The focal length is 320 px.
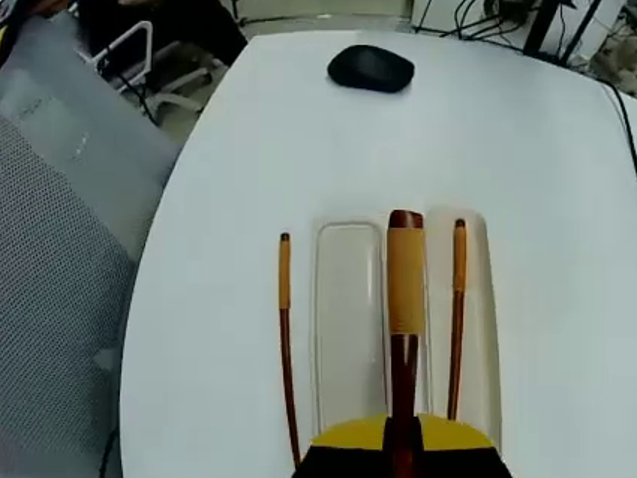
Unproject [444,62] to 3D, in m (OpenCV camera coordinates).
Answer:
(0.146, -0.236, 0.344)

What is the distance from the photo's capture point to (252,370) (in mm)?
226

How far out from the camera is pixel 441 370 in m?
0.198

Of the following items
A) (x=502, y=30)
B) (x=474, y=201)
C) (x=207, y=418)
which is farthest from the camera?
(x=502, y=30)

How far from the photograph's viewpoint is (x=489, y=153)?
27.4cm

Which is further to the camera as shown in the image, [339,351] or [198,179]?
[198,179]

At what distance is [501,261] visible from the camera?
0.228 metres

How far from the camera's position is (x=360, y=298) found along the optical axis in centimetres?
23.5

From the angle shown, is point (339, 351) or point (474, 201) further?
point (474, 201)

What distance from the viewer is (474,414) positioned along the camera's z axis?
18.0 centimetres

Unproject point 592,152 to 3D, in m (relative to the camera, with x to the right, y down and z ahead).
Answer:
(0.310, -0.118, 0.261)

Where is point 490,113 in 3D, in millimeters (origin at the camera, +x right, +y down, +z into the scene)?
(182, -148, 297)

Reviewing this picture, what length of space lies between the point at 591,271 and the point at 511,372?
0.419ft

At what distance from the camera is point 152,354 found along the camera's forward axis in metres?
0.246

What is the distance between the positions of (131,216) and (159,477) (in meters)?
0.258

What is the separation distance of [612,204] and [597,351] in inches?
6.62

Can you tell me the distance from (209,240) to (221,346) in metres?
0.095

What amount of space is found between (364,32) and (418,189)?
0.293m

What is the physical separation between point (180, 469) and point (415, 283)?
253 millimetres

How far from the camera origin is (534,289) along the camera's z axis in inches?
8.39

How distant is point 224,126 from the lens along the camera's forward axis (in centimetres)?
34.2

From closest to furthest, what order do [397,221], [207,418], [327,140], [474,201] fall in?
[397,221] → [207,418] → [474,201] → [327,140]

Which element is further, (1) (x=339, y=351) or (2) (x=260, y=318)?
(2) (x=260, y=318)
